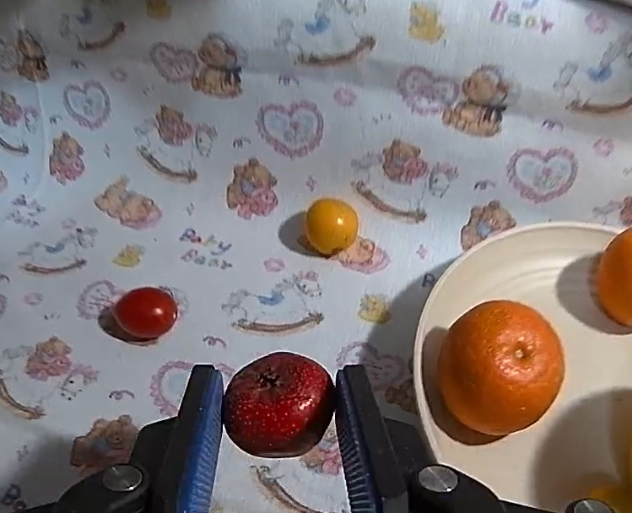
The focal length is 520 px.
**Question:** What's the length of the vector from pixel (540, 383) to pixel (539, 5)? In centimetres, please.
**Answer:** 15.5

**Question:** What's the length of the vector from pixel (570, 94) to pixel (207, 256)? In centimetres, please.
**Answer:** 19.9

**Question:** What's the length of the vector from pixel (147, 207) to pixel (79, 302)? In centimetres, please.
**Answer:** 7.9

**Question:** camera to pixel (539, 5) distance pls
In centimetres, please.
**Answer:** 19.0

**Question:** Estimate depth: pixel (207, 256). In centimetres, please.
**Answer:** 26.9

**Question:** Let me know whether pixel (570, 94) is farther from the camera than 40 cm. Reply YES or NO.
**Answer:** NO

